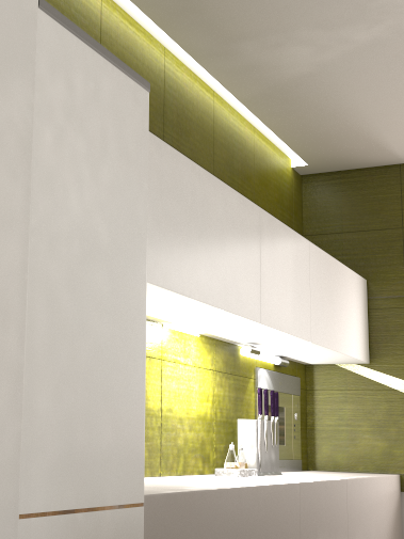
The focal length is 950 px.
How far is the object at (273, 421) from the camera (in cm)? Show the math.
Edge pixels: (274, 390), (273, 446)
Real size ≈ 23.4 cm
Size in the image = √((274 − 273)² + (446 − 390)²) = 56 px
Depth = focal length × real size ÷ size in the image = 950 × 23.4 ÷ 56 = 397.0 cm
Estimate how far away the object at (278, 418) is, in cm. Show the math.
Edge pixels: (277, 392), (278, 444)
Real size ≈ 22.3 cm
Size in the image = √((278 − 277)² + (444 − 392)²) = 52 px
Depth = focal length × real size ÷ size in the image = 950 × 22.3 ÷ 52 = 407.4 cm
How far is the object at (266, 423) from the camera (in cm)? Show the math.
Edge pixels: (267, 390), (266, 448)
Real size ≈ 24.0 cm
Size in the image = √((267 − 266)² + (448 − 390)²) = 58 px
Depth = focal length × real size ÷ size in the image = 950 × 24.0 ÷ 58 = 393.1 cm
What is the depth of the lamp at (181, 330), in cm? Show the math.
Edge pixels: (163, 326), (198, 333)
Real size ≈ 13.7 cm
Size in the image = √((198 − 163)² + (333 − 326)²) = 36 px
Depth = focal length × real size ÷ size in the image = 950 × 13.7 ÷ 36 = 361.5 cm
